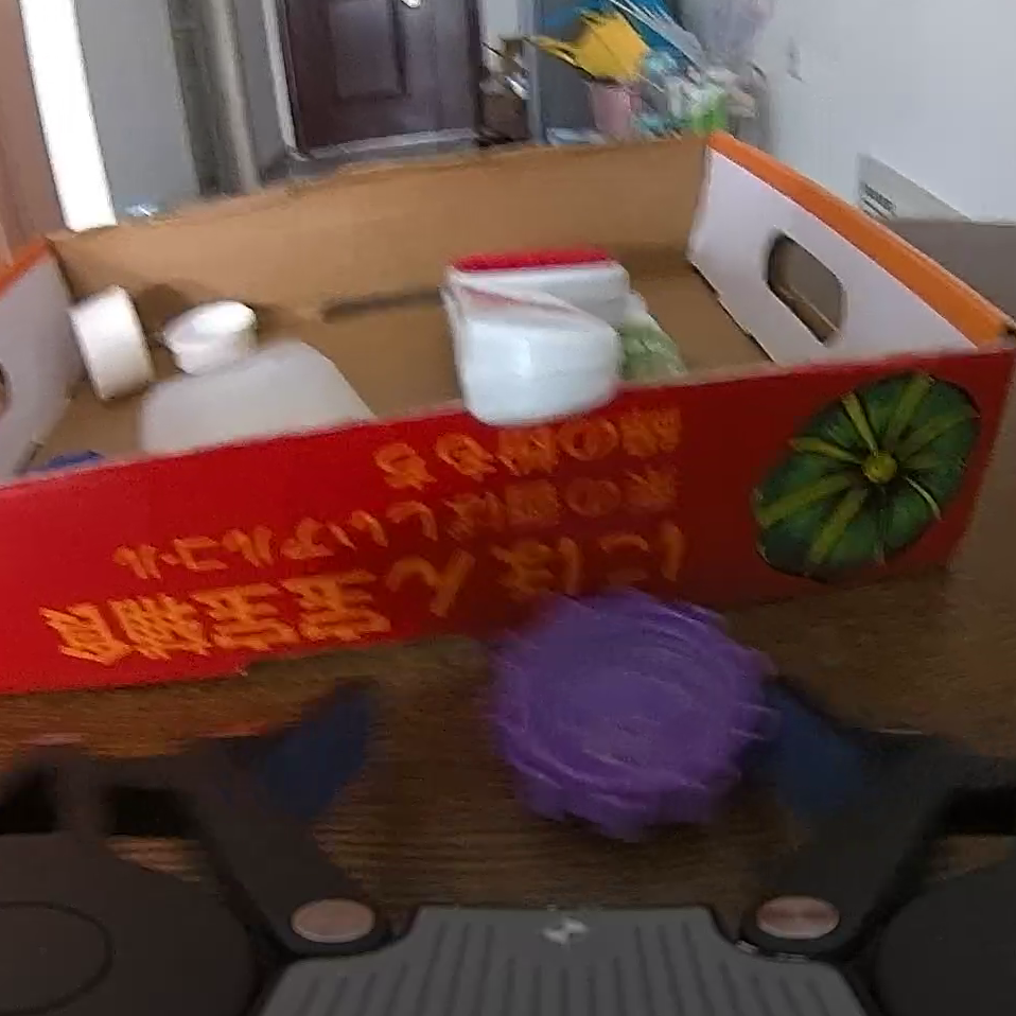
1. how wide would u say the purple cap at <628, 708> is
49mm
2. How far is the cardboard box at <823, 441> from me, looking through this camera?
164mm
